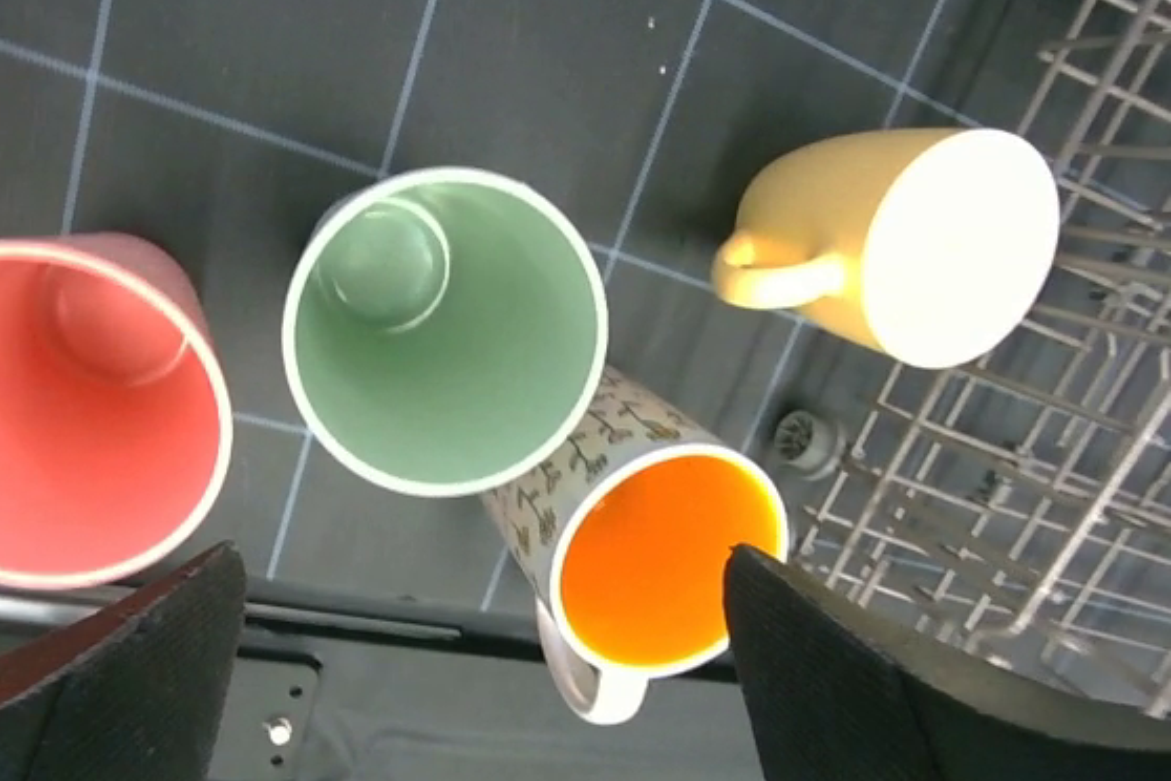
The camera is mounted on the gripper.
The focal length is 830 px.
Query: Depth check: which is nearer the camera, the rack or the yellow mug at pixel (911, 240)?
Result: The yellow mug
Query: Tell me the distance between the orange-lined mug at pixel (622, 530) and the pink cup at pixel (30, 420).
Result: 232 mm
Query: Please work out how wide the yellow mug at pixel (911, 240) is.
Result: 73 mm
